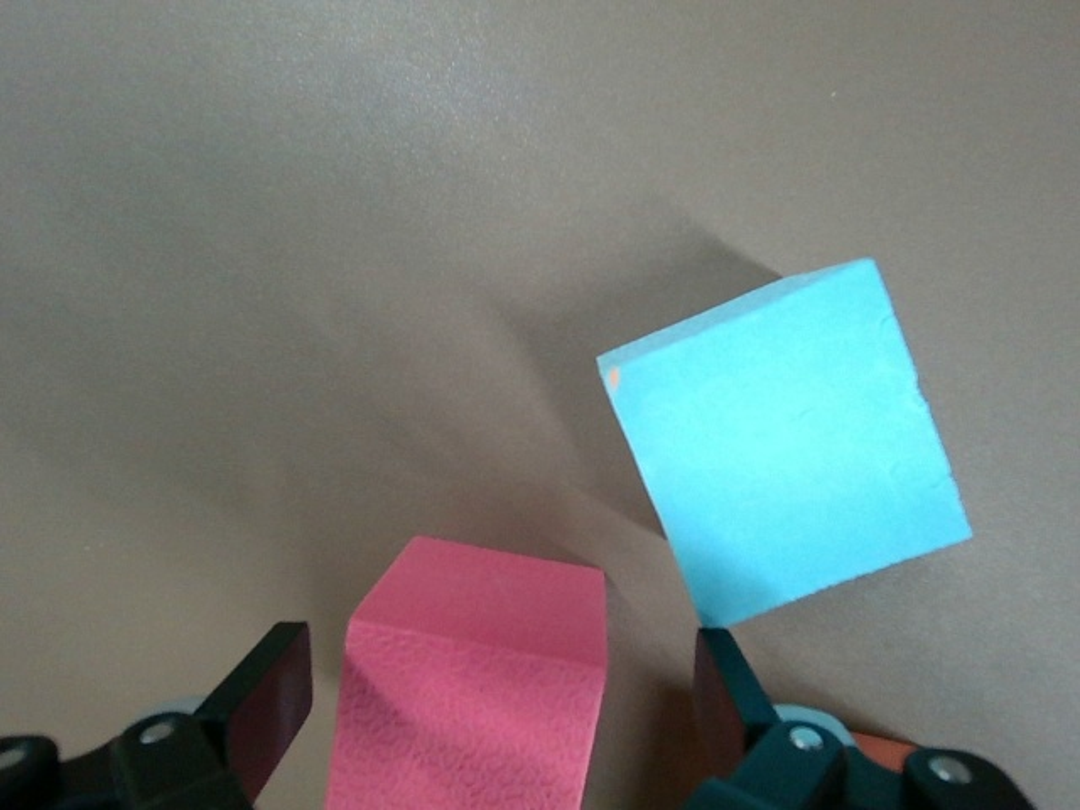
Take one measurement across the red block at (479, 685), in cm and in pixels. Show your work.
Actual size: about 5.5 cm
Endpoints: (343, 669), (601, 700)
Size in pixels = sqrt((601 - 343)^2 + (700 - 669)^2) = 260 px
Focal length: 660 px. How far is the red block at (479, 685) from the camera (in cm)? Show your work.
Depth = focal length * actual size / size in pixels = 660 * 5.5 / 260 = 14.0 cm
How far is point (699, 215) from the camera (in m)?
0.186
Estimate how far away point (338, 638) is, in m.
0.209
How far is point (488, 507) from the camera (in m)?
0.201
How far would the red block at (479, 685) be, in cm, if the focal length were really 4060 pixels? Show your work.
Depth = focal length * actual size / size in pixels = 4060 * 5.5 / 260 = 85.9 cm
